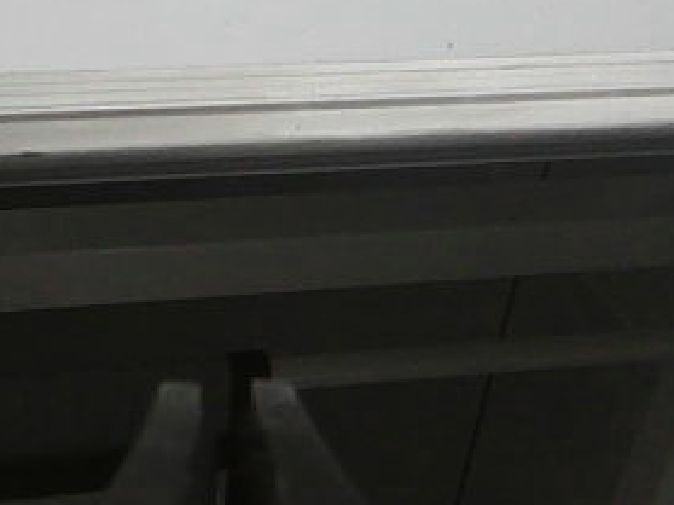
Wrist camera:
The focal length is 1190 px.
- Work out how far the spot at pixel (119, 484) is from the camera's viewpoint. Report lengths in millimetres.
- 92 millimeters
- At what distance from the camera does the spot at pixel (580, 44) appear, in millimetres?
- 265 millimeters
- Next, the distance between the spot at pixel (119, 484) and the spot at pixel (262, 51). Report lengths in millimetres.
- 165 millimeters
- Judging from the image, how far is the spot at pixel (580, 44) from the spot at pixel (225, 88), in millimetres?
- 81 millimeters
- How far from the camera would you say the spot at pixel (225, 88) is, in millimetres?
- 240 millimeters
